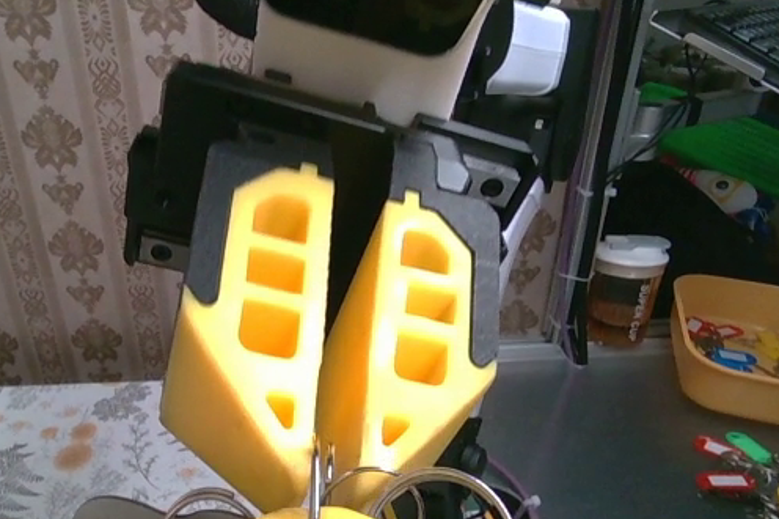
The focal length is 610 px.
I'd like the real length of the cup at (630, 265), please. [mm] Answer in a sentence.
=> The longest visible dimension of the cup at (630, 265) is 145 millimeters.
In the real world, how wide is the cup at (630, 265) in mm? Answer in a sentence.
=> The true width of the cup at (630, 265) is 82 millimeters.
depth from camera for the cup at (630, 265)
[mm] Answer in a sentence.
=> As far as I can tell, the cup at (630, 265) is 751 millimeters from the camera.
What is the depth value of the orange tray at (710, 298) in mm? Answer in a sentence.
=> The depth of the orange tray at (710, 298) is 833 millimeters.
